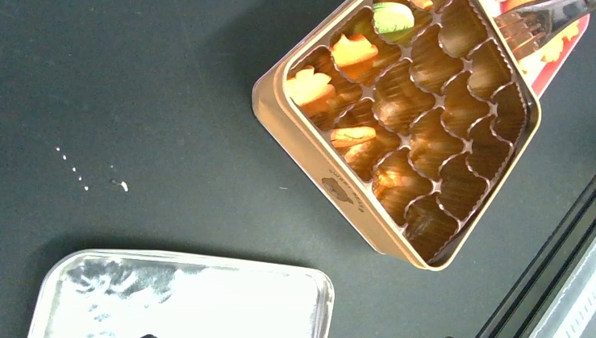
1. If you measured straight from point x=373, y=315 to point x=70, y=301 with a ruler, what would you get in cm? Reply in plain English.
Estimated: 21.7 centimeters.
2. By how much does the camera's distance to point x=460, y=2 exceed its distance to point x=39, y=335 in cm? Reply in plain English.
My estimate is 7.1 centimeters.
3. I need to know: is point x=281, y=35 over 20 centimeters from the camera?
Yes
